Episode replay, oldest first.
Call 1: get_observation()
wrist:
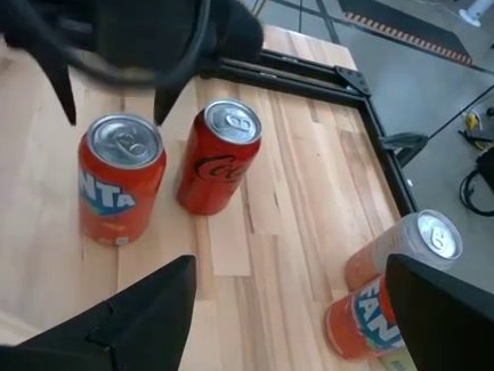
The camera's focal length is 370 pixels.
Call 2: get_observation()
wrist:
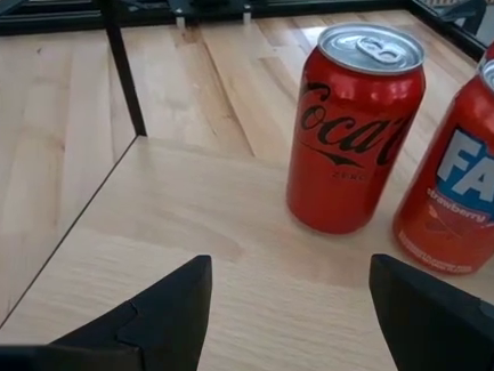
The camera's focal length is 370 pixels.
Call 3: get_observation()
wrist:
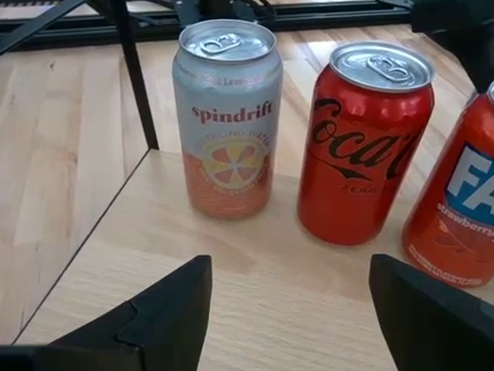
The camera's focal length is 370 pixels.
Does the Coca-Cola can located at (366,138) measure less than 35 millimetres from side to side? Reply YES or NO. NO
